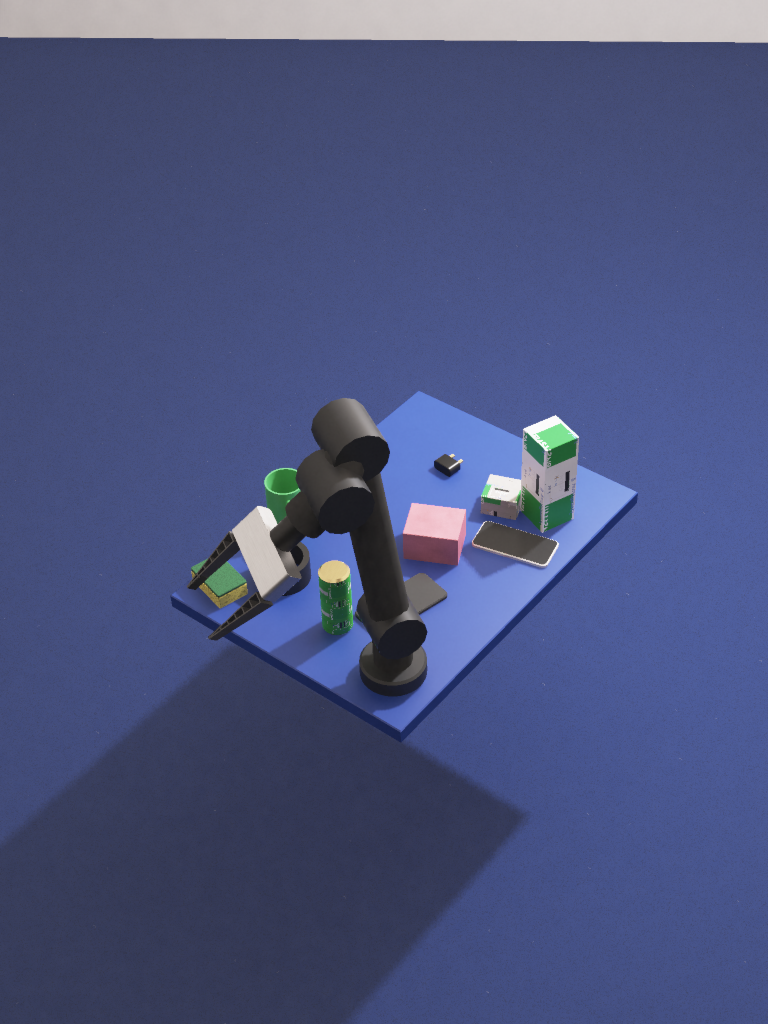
the plug at (447, 464) z-depth = 3.06 m
pixel (326, 572) depth from viewpoint = 2.70 m
pixel (258, 555) depth = 2.38 m
depth reading for pixel (497, 544) = 2.92 m
pixel (425, 521) depth from viewpoint = 2.89 m
